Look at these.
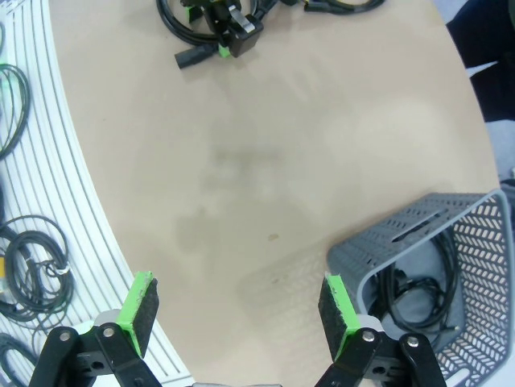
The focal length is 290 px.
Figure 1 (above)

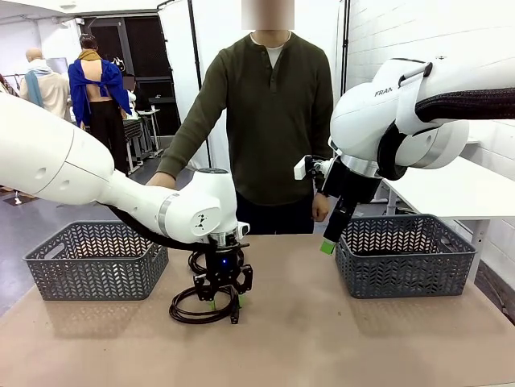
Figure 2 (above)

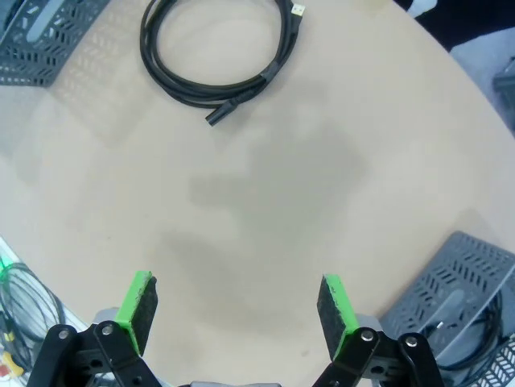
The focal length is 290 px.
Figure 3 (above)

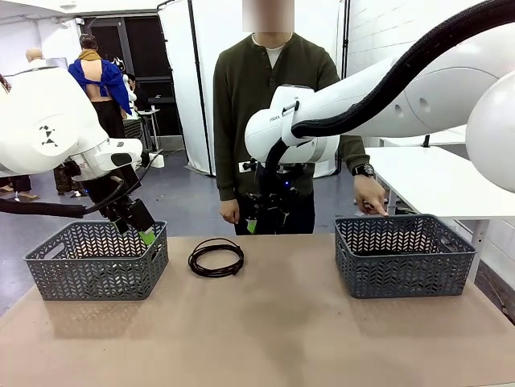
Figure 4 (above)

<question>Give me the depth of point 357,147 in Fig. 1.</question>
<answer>36.3cm</answer>
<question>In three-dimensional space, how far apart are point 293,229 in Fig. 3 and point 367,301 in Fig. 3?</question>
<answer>13.5cm</answer>
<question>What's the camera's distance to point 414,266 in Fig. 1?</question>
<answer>38.0cm</answer>
